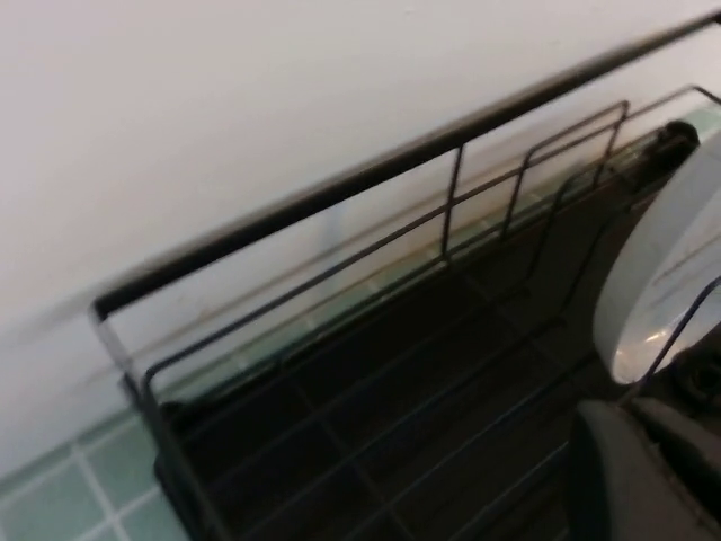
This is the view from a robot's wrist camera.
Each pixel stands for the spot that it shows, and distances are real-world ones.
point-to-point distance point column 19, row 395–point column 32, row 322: 0.048 metres
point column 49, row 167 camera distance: 0.287 metres
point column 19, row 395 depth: 0.354 metres
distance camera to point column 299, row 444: 0.398 metres
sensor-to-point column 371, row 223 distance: 0.437 metres
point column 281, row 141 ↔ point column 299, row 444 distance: 0.173 metres
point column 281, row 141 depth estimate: 0.353 metres
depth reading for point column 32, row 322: 0.331 metres
